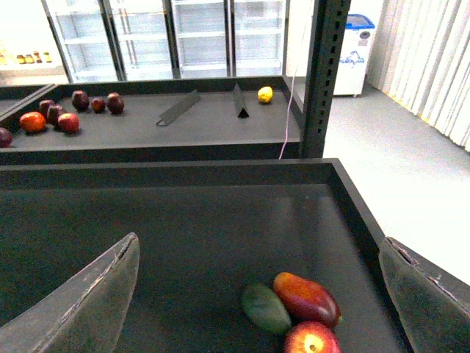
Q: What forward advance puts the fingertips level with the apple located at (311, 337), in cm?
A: Around 17 centimetres to go.
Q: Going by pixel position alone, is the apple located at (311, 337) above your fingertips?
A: No.
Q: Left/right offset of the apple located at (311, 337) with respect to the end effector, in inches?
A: It comes to 4 inches right.
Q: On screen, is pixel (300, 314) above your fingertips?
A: No.
